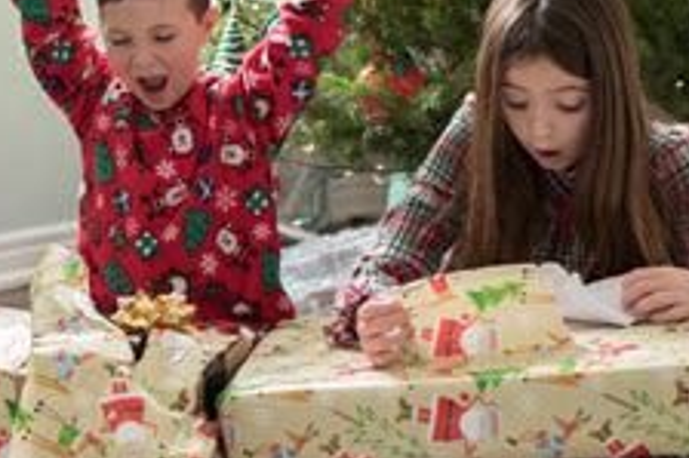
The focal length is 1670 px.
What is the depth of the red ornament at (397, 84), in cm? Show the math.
Opposite edges: (361, 113), (420, 63)
Actual size ≈ 12.0 cm
Size in pixels = √((420 - 361)² + (113 - 63)²) = 77 px
Depth = focal length × actual size / size in pixels = 1670 × 12.0 / 77 = 260.3 cm
